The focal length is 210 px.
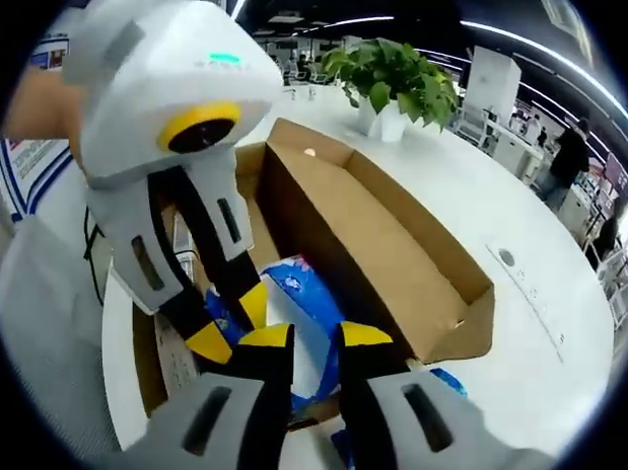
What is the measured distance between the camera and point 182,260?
0.196 meters

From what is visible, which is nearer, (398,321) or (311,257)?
(398,321)

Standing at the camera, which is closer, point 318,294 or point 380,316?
point 380,316

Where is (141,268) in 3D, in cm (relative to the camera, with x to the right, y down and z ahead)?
(-7.6, 1.5, 7.1)

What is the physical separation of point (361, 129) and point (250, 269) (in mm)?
581

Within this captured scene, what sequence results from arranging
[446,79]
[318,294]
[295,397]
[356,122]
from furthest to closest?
[356,122], [446,79], [318,294], [295,397]

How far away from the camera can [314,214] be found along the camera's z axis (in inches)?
6.95

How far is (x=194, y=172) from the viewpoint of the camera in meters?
0.090

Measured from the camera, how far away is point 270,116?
25.59 inches

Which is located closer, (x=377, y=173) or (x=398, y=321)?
(x=398, y=321)

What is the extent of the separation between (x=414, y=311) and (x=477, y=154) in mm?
828

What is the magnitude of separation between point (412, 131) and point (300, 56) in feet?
19.723

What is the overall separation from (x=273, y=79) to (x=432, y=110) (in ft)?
1.725

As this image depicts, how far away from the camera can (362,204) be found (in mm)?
247

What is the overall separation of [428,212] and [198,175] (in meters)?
0.250

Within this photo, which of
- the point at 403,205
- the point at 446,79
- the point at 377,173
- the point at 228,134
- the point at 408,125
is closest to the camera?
the point at 228,134

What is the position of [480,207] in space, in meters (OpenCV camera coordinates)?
(0.354, -0.057, 0.350)

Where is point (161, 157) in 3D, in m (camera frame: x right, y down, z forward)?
(-0.051, -0.026, 0.055)

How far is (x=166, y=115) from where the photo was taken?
3.6 cm

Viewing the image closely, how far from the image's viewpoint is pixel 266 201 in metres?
0.299

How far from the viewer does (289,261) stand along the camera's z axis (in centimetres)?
18.7

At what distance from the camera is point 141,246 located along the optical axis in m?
0.071

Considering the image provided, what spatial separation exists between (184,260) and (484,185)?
652 mm
